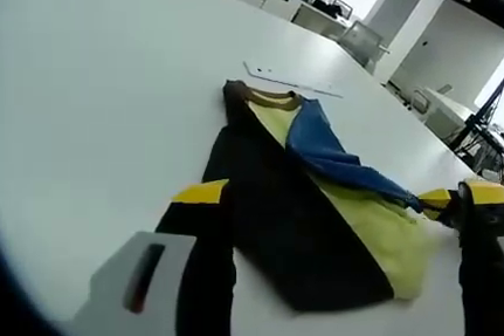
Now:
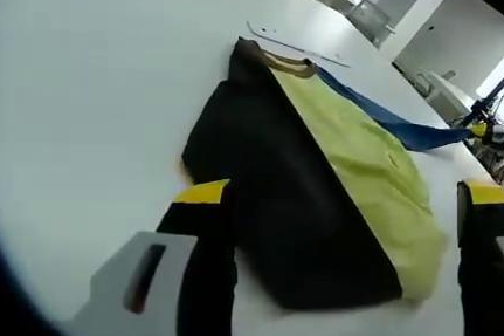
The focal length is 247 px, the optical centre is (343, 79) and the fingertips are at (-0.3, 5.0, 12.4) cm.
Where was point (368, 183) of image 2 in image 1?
[355, 202]
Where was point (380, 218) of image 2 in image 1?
[368, 230]
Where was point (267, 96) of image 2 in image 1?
[251, 133]
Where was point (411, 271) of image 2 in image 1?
[400, 276]
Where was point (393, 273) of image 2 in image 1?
[384, 278]
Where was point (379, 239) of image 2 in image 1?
[369, 248]
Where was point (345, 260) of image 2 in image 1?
[338, 266]
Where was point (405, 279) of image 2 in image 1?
[395, 283]
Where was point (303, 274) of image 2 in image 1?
[303, 278]
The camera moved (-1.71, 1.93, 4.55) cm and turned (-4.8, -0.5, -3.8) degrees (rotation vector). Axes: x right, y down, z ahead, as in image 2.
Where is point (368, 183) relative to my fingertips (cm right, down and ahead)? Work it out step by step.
In image 1: (355, 202)
Lens distortion: too large to triangulate
Depth by eye: about 26.4 cm
Right of the camera: about 2.9 cm
Down from the camera: about 11.8 cm
Offset = (right, down, depth) - fingertips = (2.9, 11.8, 26.4) - (-0.3, 5.0, 12.4) = (3.2, 6.8, 14.0) cm
Between the fingers? no
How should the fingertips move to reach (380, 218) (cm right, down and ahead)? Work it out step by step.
In image 1: (368, 230)
Lens distortion: too large to triangulate
Depth by eye: about 22.3 cm
Right of the camera: about 3.8 cm
Down from the camera: about 14.2 cm
Offset = (right, down, depth) - fingertips = (3.8, 14.2, 22.3) - (-0.3, 5.0, 12.4) = (4.1, 9.2, 9.9) cm
Between the fingers? no
